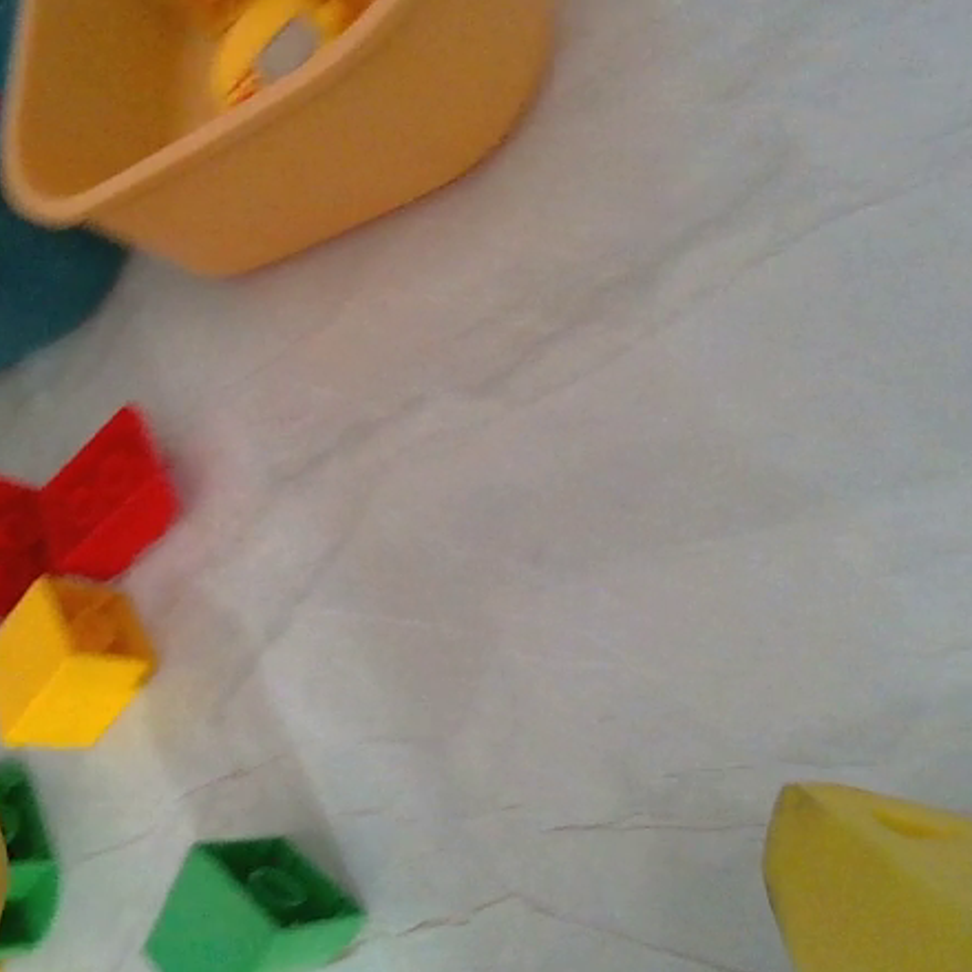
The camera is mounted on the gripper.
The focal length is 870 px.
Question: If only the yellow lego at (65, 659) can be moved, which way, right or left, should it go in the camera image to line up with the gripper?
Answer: right

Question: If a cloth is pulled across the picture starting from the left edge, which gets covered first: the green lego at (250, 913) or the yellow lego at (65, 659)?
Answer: the yellow lego

